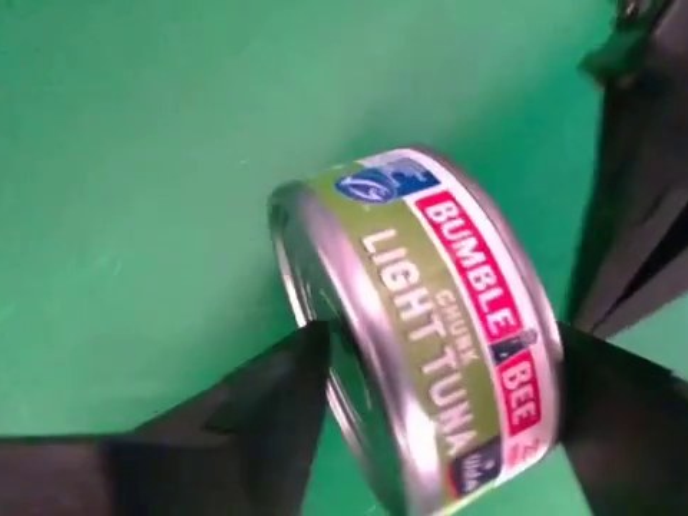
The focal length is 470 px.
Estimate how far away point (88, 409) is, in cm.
13.0
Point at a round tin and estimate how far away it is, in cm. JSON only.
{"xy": [404, 264], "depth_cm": 7.8}
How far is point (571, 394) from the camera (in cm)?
8.9
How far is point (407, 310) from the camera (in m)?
0.075
